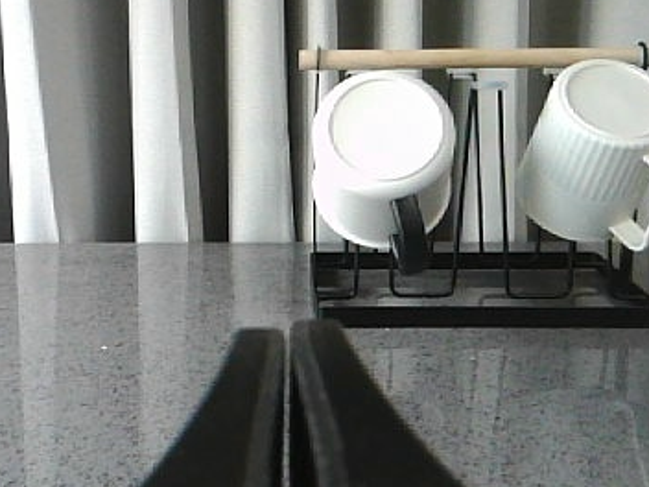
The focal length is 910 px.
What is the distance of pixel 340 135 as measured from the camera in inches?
21.25

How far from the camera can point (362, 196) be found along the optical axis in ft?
1.772

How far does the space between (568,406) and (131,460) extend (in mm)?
227

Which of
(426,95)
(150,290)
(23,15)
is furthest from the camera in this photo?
(23,15)

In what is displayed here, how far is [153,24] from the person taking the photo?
2.439 ft

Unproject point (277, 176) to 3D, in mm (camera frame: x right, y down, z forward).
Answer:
(-41, -58, 780)

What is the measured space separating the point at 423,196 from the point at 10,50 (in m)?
0.396

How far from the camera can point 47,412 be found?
0.479m

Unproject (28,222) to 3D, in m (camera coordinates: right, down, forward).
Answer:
(-0.257, -0.019, 0.786)

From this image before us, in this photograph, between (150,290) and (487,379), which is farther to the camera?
(150,290)

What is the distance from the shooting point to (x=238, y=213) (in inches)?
31.28

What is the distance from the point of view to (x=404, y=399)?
1.635ft

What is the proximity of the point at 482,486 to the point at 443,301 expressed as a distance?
23.0 cm

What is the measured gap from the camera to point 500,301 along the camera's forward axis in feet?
2.084

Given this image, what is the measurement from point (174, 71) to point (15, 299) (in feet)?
0.760

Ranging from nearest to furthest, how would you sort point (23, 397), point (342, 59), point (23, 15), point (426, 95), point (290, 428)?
1. point (290, 428)
2. point (23, 397)
3. point (426, 95)
4. point (342, 59)
5. point (23, 15)

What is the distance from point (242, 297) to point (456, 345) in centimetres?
16.2

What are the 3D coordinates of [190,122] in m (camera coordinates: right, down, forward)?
(-0.115, -0.104, 0.772)

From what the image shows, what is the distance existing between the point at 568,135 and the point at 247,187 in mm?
314

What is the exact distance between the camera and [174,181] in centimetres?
77.8

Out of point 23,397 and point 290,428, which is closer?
point 290,428

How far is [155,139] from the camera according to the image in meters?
0.771

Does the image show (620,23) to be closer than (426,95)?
No
